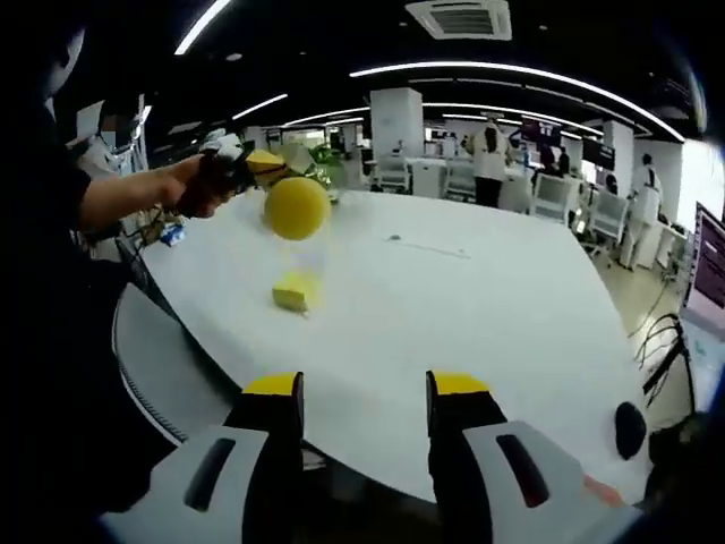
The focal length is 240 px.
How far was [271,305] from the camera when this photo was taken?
0.471 meters

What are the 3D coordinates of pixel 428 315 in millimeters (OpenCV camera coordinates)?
(117, 87, 421)

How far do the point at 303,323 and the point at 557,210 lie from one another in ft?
8.845

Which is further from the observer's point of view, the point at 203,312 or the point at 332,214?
the point at 332,214

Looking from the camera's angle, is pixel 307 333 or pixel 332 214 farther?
pixel 332 214

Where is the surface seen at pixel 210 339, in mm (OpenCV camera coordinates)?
(-298, 139, 379)

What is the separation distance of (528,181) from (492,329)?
120.57 inches

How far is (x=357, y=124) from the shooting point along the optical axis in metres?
4.923

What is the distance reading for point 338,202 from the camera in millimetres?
1151

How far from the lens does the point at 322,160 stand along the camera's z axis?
87.1cm

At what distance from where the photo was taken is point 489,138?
6.946ft

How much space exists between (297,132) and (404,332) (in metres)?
5.753

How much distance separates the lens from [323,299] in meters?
0.483

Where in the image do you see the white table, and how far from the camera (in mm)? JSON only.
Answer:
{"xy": [475, 306], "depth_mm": 429}

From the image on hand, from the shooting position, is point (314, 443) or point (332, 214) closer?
point (314, 443)

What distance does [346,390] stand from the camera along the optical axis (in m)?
0.296

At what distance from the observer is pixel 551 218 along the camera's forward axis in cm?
194.4

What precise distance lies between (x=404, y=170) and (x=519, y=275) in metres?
3.056

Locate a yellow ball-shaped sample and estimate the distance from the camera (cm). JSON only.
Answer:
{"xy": [298, 209], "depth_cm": 24.3}
